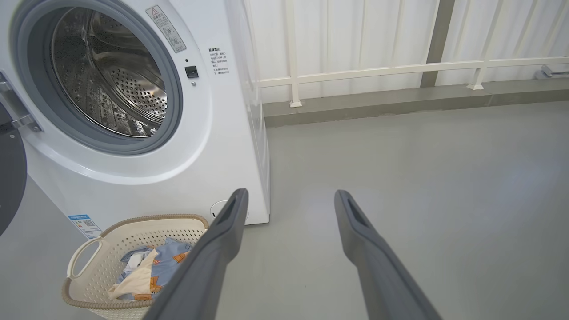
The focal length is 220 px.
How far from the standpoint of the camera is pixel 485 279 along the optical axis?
0.471m

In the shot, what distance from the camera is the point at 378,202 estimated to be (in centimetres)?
70.6

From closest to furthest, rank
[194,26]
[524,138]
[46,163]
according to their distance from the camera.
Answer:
1. [194,26]
2. [46,163]
3. [524,138]

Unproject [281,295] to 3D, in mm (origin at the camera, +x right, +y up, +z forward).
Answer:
(-5, -306, 492)

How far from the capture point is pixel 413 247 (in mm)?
560

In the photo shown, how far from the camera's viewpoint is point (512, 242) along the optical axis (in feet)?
1.763

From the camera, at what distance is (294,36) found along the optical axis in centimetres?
117.4

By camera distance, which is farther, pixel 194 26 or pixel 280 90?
pixel 280 90

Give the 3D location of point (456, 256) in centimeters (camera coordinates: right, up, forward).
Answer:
(42.2, -23.8, 52.7)

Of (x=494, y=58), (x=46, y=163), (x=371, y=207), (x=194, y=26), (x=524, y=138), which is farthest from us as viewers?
(x=494, y=58)

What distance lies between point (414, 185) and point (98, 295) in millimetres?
929

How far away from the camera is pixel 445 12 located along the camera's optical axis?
1.058 m

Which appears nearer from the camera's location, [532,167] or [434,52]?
[532,167]

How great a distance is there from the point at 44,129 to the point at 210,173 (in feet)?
1.229

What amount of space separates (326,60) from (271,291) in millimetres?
1167

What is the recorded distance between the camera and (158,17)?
1.222ft

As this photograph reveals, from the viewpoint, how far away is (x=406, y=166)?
2.770 feet

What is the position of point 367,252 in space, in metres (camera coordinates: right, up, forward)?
(0.028, -0.031, 0.073)

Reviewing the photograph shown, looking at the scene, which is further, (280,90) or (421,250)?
(280,90)

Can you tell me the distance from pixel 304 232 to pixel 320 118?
78.2 centimetres

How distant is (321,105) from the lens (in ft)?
4.310

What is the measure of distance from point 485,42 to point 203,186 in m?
1.500

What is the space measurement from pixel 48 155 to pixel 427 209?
100.2 cm
